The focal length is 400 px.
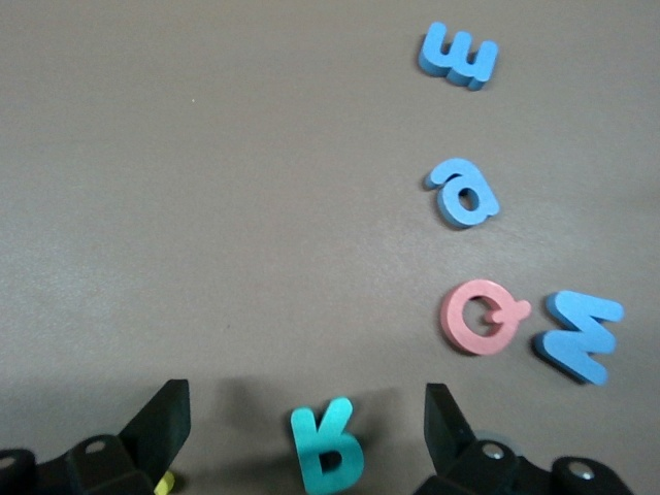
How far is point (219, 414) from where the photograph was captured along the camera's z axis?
164 millimetres

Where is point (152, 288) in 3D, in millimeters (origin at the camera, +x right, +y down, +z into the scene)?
(-78, 16, 172)

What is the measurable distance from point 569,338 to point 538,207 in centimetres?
6.3

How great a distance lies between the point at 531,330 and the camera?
182 mm

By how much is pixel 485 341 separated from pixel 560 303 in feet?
0.131

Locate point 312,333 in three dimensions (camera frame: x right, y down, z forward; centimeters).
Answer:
(-0.9, 3.5, 17.4)

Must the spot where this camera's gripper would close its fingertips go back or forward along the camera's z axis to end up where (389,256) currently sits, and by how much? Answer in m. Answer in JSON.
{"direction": "forward", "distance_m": 0.019}

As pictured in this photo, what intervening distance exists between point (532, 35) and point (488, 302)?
147 mm

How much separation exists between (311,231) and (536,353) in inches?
4.57

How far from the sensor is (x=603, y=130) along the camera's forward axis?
8.06 inches

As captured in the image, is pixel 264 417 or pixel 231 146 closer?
pixel 264 417

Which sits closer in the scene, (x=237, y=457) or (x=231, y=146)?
(x=237, y=457)

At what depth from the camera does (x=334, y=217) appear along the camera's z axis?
184 millimetres

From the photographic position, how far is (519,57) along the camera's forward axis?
8.23 inches

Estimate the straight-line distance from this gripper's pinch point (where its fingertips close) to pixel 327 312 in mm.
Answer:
38

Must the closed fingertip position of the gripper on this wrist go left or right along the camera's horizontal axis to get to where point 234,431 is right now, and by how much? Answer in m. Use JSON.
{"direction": "left", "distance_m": 0.030}

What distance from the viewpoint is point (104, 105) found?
18.5 cm

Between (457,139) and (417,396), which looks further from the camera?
(457,139)

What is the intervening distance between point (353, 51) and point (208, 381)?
0.171m

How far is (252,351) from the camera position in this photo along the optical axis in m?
0.170

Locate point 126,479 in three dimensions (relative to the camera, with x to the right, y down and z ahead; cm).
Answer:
(-4.5, 4.9, 8.5)

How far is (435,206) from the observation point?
189 millimetres

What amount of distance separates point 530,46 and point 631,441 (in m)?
0.198

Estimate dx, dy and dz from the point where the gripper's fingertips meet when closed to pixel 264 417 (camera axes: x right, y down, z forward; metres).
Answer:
(-0.018, 0.006, 0.001)

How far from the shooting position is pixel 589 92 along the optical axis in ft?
0.683
